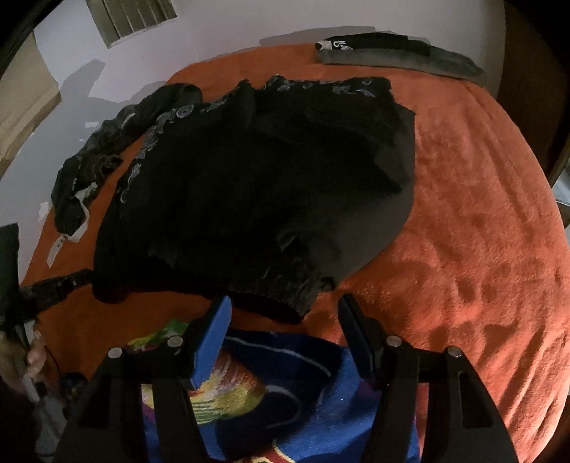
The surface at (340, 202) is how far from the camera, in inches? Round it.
Around 7in.
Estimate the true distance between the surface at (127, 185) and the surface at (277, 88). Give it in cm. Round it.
Around 38cm.
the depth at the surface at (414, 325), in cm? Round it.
Around 15cm.
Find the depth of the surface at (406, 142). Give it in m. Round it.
Around 0.25m.
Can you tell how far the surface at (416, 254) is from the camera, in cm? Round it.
Around 19cm.
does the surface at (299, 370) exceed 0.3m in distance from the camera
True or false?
False.
